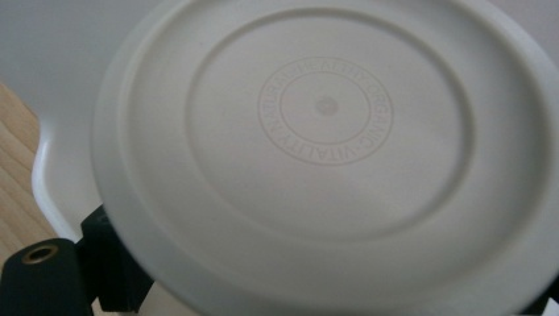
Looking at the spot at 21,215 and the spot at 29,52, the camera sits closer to the spot at 29,52.
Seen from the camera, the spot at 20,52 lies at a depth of seventy-three millimetres.
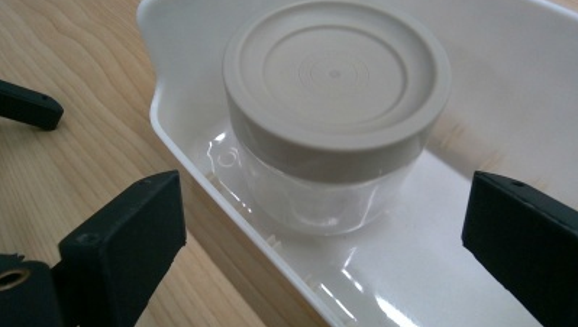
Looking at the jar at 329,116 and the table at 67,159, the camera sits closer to the jar.
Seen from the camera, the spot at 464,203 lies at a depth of one hundred seventy-five millimetres.
